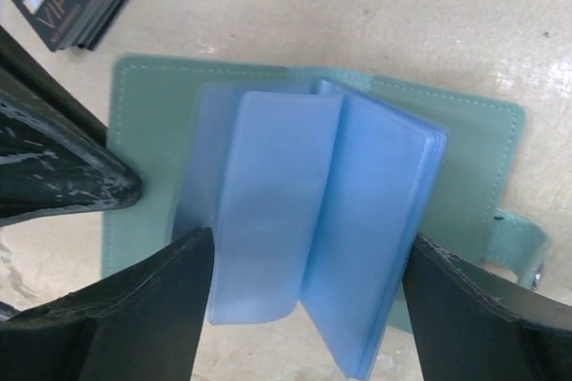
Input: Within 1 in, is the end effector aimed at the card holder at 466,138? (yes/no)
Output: no
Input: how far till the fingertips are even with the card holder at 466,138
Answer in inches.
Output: 1.6 in
